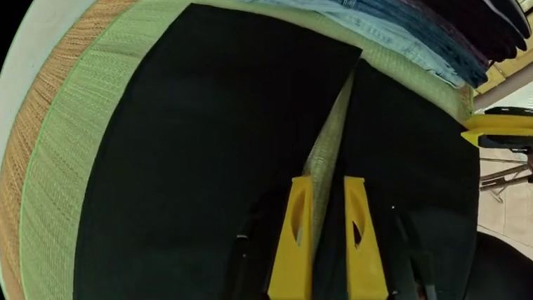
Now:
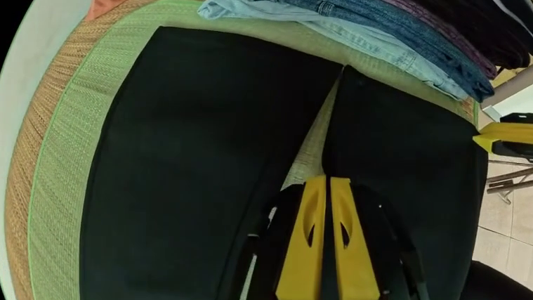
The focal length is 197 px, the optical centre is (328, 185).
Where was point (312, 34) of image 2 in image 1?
[332, 23]
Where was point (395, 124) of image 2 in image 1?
[406, 100]
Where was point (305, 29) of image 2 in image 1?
[326, 19]
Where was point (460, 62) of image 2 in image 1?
[458, 52]
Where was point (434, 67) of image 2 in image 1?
[436, 57]
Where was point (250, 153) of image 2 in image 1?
[284, 111]
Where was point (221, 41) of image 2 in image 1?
[252, 21]
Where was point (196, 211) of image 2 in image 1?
[228, 161]
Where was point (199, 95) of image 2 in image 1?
[234, 61]
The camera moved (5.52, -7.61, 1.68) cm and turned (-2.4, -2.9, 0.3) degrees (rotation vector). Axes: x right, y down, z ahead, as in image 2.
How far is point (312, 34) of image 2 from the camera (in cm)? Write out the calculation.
Same point in image 1: (332, 23)
Lens distortion: too large to triangulate
Estimated depth: about 31.1 cm
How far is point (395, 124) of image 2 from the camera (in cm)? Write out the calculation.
Same point in image 1: (406, 100)
Lens distortion: too large to triangulate
Estimated depth: about 31.5 cm
